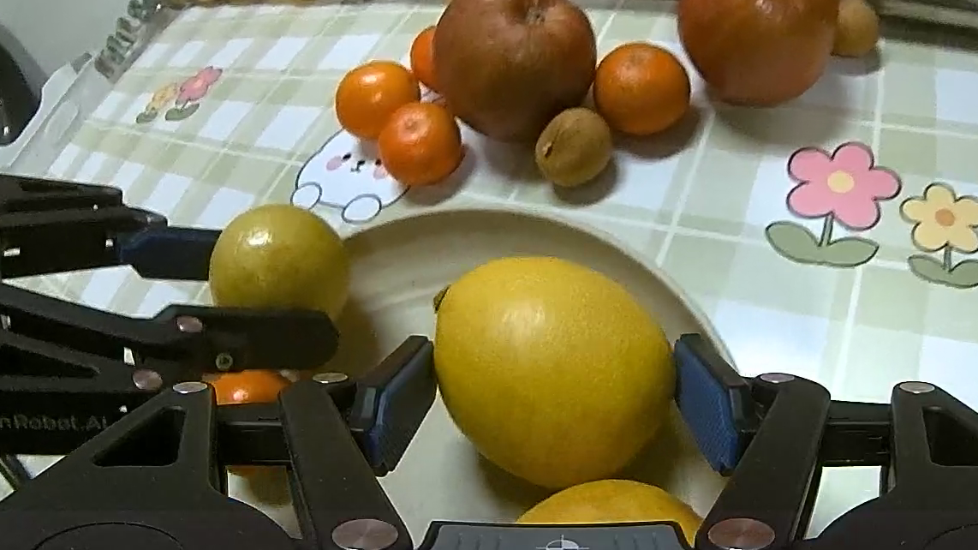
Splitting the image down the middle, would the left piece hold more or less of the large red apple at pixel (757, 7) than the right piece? less
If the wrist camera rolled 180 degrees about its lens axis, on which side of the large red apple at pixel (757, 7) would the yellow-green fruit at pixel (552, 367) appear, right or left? right
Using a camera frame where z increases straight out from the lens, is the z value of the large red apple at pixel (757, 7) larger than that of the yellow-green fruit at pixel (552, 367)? yes
